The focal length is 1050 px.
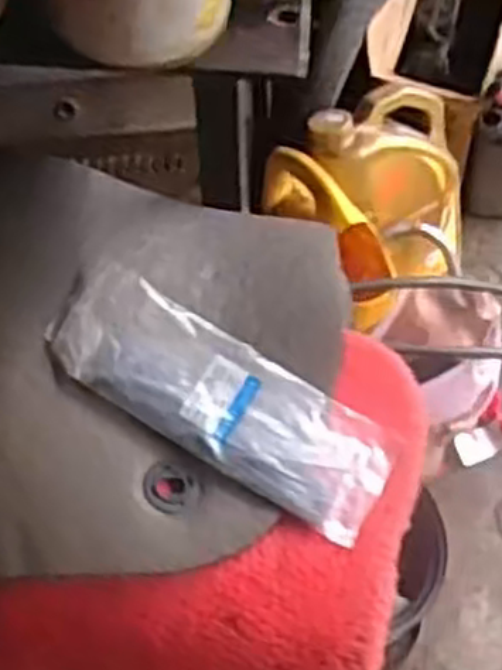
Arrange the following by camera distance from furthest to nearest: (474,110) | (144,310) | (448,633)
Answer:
1. (474,110)
2. (448,633)
3. (144,310)

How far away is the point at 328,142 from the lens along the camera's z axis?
1311 mm

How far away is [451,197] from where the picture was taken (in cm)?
141.4

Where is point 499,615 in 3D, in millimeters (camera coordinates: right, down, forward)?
(302, 342, 1265)

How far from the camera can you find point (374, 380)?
0.808 m

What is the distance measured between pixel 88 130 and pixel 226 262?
0.211 m

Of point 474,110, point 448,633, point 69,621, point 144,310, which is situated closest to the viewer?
point 69,621

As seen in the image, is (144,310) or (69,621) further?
(144,310)

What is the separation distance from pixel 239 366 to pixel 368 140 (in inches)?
24.27

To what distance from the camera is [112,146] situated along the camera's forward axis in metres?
0.992

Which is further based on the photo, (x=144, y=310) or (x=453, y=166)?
(x=453, y=166)

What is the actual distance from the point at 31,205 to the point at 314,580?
1.180 feet

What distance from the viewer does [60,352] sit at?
76.5 cm

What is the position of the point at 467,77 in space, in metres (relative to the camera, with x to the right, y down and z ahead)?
(0.297, -0.354, 1.490)

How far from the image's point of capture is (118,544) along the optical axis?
2.357 feet

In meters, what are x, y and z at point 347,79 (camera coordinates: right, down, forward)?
(0.122, -0.325, 1.376)

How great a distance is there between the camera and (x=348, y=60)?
53.92 inches

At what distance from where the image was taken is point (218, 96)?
84.5cm

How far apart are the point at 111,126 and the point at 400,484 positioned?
1.400 ft

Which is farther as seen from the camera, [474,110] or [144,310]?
[474,110]

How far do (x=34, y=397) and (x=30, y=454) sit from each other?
4.3cm

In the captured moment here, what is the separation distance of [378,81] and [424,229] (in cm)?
20.1

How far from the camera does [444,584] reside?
1.276m
